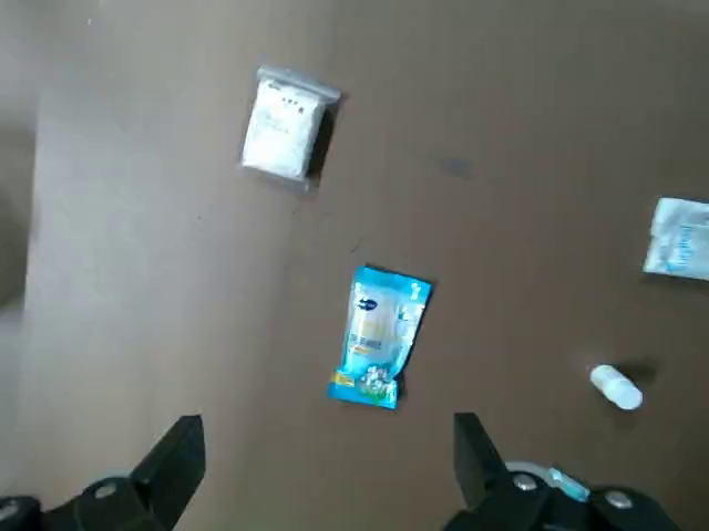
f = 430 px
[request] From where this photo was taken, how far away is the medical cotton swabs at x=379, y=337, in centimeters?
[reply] 53.5 cm.
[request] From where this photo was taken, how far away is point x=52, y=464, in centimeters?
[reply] 60.4 cm.
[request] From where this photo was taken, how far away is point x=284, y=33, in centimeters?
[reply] 46.7 cm.
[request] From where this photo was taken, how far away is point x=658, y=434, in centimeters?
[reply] 56.8 cm.
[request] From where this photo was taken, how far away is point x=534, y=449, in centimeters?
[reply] 57.8 cm.
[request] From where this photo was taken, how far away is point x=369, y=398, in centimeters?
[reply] 55.0 cm.
